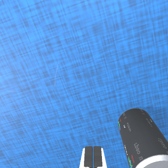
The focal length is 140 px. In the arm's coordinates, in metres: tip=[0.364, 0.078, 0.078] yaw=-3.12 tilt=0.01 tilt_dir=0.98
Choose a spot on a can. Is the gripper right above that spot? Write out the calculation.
Can: at (145, 142)
Spot straight below the gripper: (93, 91)
Gap right in the image ≈ 0.070 m
Gap up in the image ≈ -0.037 m
Image right, in the arm's axes = (cos(yaw), sin(yaw)) = (cos(-3.12), sin(-3.12)) = (-1.000, -0.022)
Image up, in the arm's axes = (-sin(yaw), cos(yaw)) = (0.022, -1.000)
Move = gap right × image right + gap up × image up = 0.070 × (-1.000, -0.022) + (-0.037) × (0.022, -1.000) = (-0.071, 0.035) m
Target = tip + move = (0.364, 0.078) + (-0.071, 0.035) = (0.293, 0.113) m
Length of the move = √((-0.071)² + 0.035²) = 0.079 m
Lined up (within 0.02 m)? 0.079 ≥ 0.02, so no
